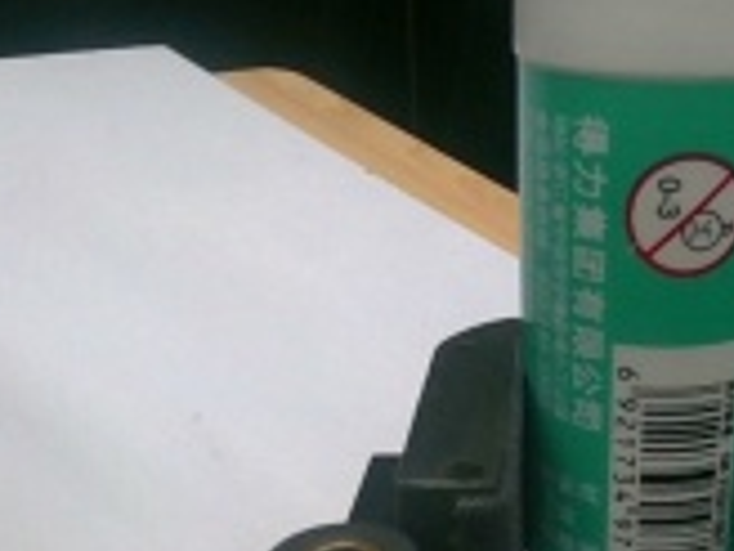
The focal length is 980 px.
Is the glue stick at (669, 320) more remote from the camera than the spot at (391, 38)? (Y/N) -> N.
Tell me the distance from the viewpoint to the spot at (548, 351). (Unit: mm) -> 84 millimetres.
How far is it from the glue stick at (669, 320) over to the spot at (548, 351), in mm? -> 11 millimetres.
Which of these is closer to the viewer: the spot at (87, 284) or the spot at (687, 60)? -> The spot at (687, 60).
I want to know how far the spot at (293, 400) is from the camera. (Unit: mm) -> 370 millimetres.
